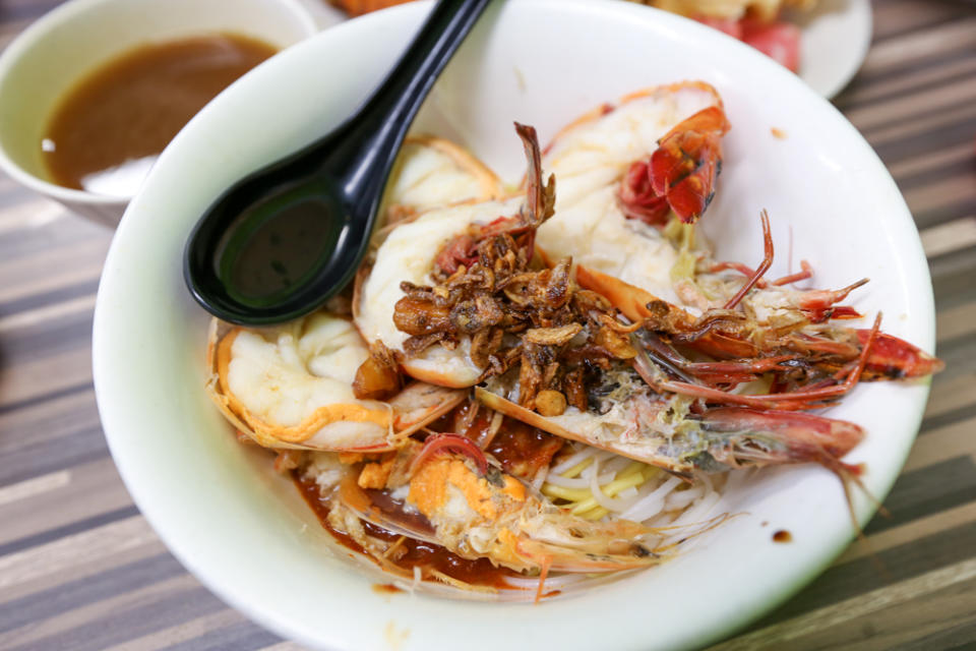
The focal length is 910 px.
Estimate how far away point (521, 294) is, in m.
0.20
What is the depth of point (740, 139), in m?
0.22
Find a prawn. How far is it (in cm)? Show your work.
Location: (484, 513)
Opposite edges: (347, 476), (664, 558)
Span in the image = sqrt((664 - 347)^2 + (558 - 476)^2) = 327 px
Actual span ≈ 7.3 cm
Distance from the camera = focal length * actual span / span in the image = 910 * 7.3 / 327 = 20.3 cm
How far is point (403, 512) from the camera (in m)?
0.21
